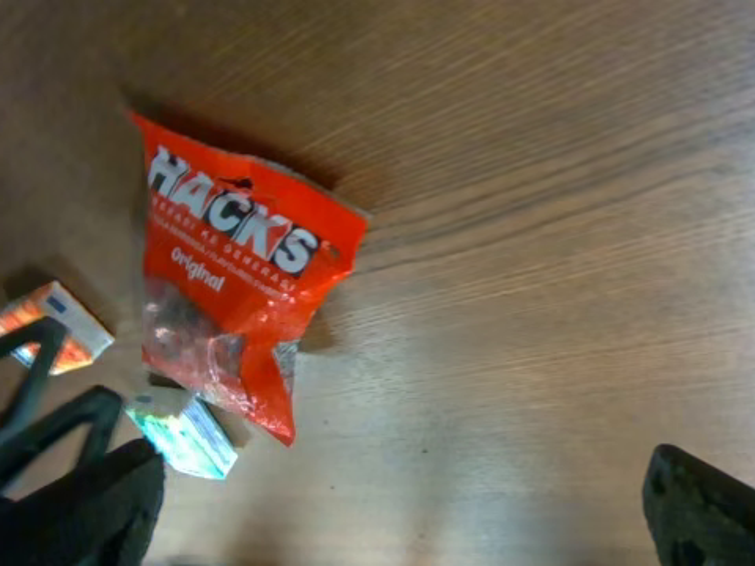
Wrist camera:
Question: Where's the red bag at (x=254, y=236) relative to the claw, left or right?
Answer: Left

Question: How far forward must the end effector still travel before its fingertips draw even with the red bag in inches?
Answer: 5.0 inches

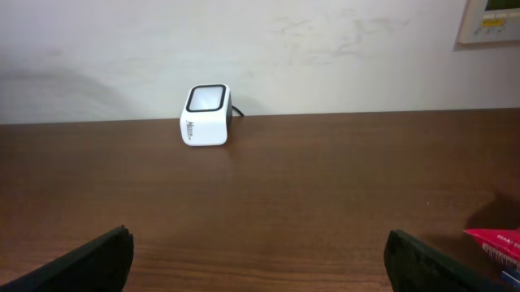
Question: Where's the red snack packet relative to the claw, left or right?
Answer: Right

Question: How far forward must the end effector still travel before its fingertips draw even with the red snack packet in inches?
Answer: 3.9 inches

